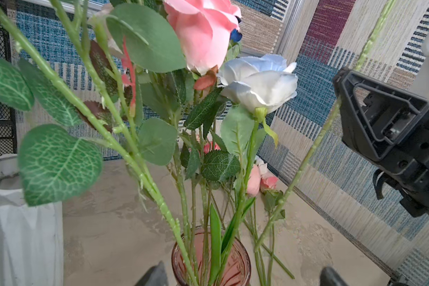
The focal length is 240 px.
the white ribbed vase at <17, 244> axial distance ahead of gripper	13.5 centimetres.
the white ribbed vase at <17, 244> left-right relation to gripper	Left.
